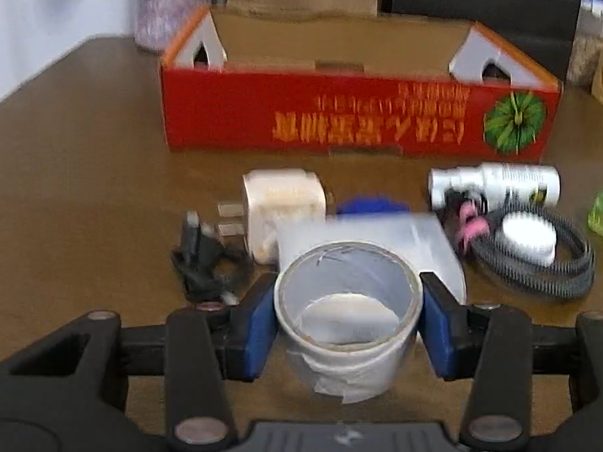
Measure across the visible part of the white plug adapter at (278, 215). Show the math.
Actual size ≈ 4.3 cm
Endpoints: (246, 218), (325, 213)
Apparent size = √((325 - 246)² + (218 - 213)²) = 79 px
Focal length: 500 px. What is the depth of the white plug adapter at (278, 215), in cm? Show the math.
Distance from the camera = focal length × actual size / apparent size = 500 × 4.3 / 79 = 27.2 cm
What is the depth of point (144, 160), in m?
0.369
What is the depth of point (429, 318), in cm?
12.1
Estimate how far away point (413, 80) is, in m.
0.379
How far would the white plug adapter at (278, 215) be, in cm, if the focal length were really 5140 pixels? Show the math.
Distance from the camera = focal length × actual size / apparent size = 5140 × 4.3 / 79 = 279.8 cm
